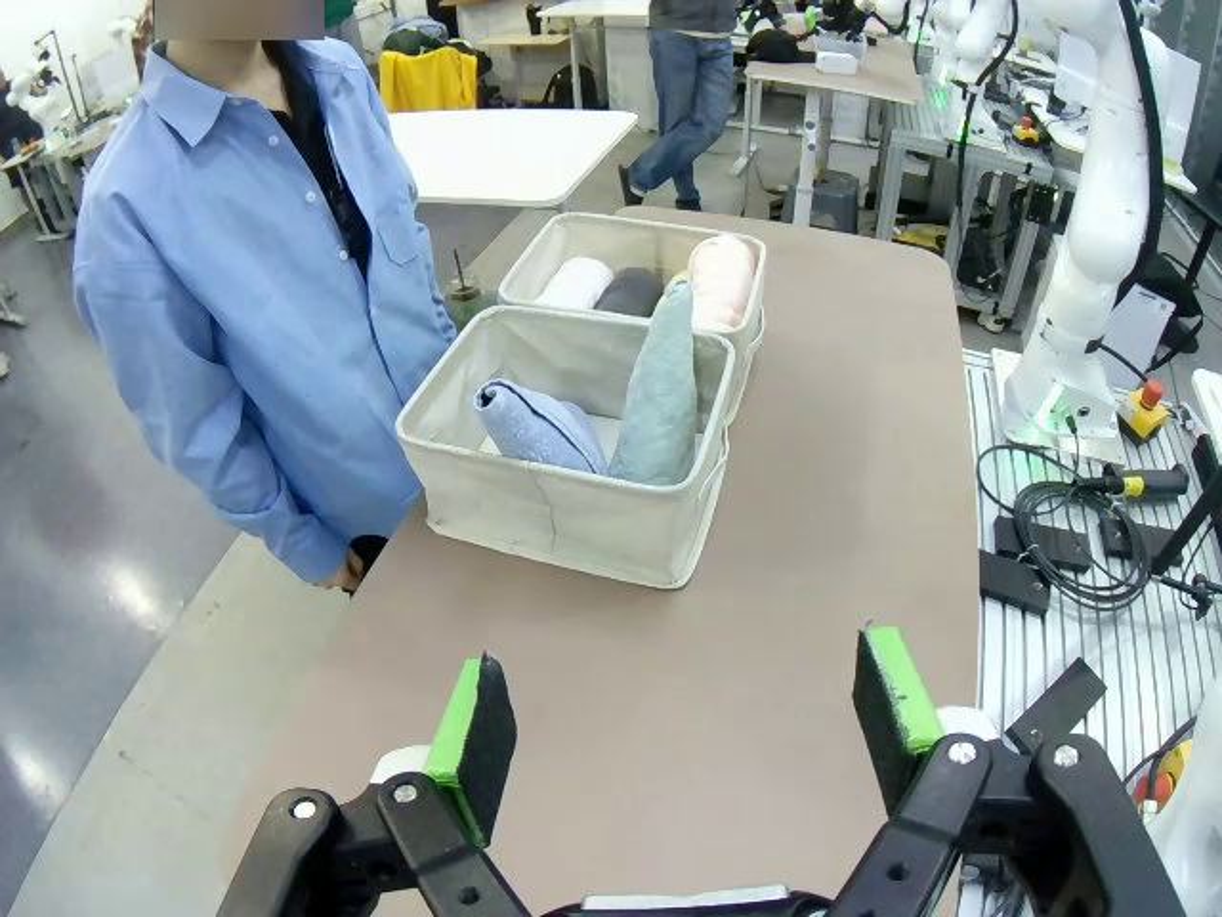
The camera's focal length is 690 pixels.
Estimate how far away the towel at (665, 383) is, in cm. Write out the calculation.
Actual span ≈ 6.2 cm
Edge pixels: (633, 376), (696, 391)
Span in pixels = √((696 − 633)² + (391 − 376)²) = 65 px
Depth = focal length × actual span ÷ span in pixels = 690 × 6.2 ÷ 65 = 65.8 cm
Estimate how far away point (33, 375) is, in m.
2.594
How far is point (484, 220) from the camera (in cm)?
283.7
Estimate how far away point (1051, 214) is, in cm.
196.8
